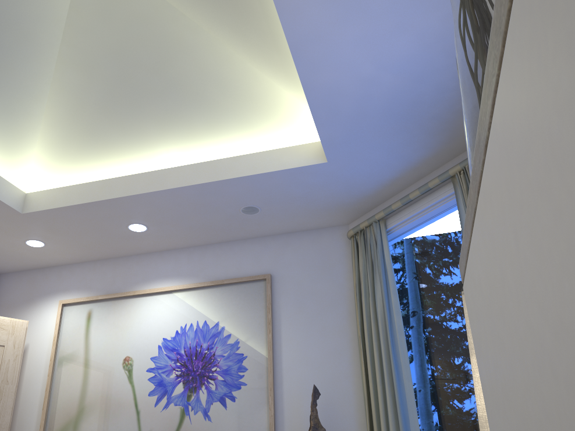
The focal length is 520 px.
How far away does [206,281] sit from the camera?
372 cm

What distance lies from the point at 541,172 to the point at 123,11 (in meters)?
2.99

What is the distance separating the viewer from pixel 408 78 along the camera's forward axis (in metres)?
2.33

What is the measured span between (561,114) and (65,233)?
3.78 m

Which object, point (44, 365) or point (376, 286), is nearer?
point (376, 286)

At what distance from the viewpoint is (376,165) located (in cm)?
296

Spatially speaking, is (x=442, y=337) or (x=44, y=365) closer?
(x=442, y=337)

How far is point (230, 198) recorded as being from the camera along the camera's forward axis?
3237 mm

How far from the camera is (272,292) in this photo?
3.55 m

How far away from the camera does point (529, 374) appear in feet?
1.02

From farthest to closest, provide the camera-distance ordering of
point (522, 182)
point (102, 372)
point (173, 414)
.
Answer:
1. point (102, 372)
2. point (173, 414)
3. point (522, 182)

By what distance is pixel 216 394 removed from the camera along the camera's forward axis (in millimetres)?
3325

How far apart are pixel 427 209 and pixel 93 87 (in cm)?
209

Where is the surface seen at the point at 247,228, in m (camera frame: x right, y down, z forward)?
(-0.28, 0.09, 3.63)

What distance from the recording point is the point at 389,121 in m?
2.60

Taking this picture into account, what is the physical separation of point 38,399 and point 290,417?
187 centimetres

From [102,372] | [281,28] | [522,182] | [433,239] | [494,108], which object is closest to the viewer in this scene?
[522,182]

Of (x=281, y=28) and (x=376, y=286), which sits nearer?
(x=281, y=28)

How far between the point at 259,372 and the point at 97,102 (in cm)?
196

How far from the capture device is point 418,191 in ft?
9.81

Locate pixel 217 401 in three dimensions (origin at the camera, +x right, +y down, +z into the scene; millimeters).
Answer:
(-452, 1210, 3299)

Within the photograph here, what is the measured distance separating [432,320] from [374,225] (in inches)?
27.9

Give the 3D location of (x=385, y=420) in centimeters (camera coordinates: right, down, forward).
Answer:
(54, 114, 280)
